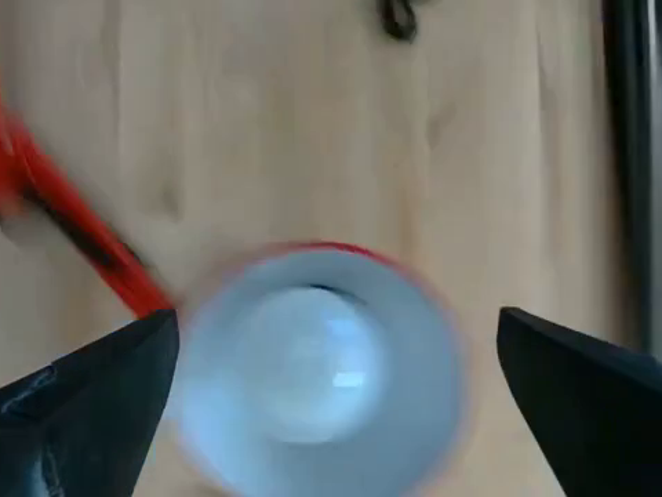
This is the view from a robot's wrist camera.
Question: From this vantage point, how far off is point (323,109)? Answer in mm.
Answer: 317 millimeters or so.

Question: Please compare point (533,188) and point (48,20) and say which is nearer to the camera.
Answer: Point (48,20), I think.

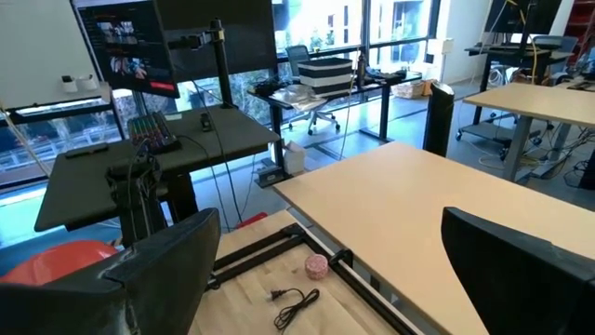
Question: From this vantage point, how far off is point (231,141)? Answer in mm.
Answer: 1159 millimeters or so.

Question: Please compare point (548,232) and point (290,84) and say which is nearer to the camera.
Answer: Point (548,232), I think.

